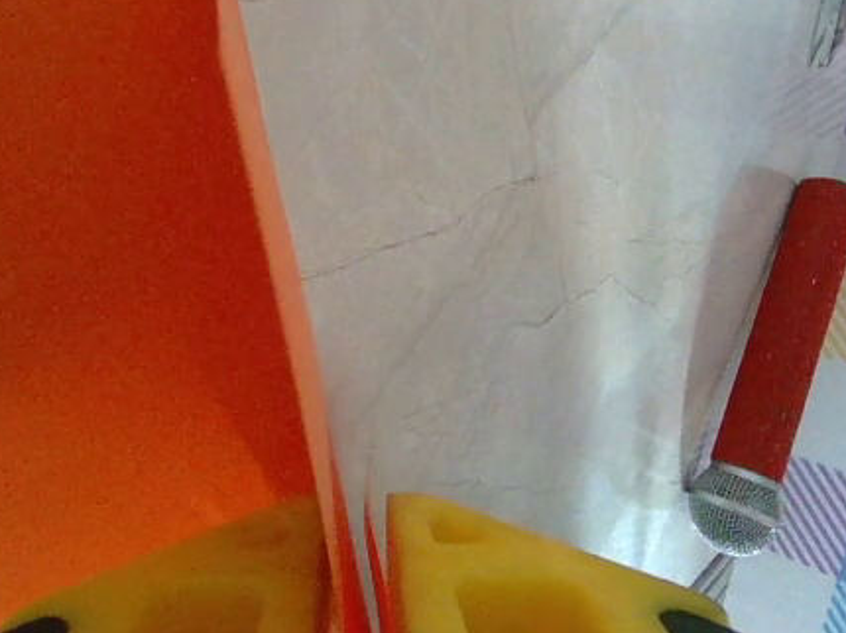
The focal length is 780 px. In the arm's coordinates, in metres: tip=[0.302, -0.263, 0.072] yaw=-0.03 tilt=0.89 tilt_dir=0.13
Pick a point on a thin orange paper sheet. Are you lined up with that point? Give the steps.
Thin orange paper sheet: at (24, 368)
Spot straight below the gripper: (118, 404)
Error right in the picture ≈ -0.013 m
Error up in the picture ≈ 0.012 m
Picture right, in the arm's axes = (cos(yaw), sin(yaw)) = (cos(-0.03), sin(-0.03)) = (1.000, -0.030)
Picture up, in the arm's axes = (-sin(yaw), cos(yaw)) = (0.030, 1.000)
Move = error right · picture right + error up · picture up = -0.013 · (1.000, -0.030) + 0.012 · (0.030, 1.000) = (-0.013, 0.012) m
Target = tip + move = (0.302, -0.263) + (-0.013, 0.012) = (0.289, -0.251) m
Length of the move = √((-0.013)² + 0.012²) = 0.018 m
Lined up (within 0.02 m)? 0.018 < 0.02, so yes
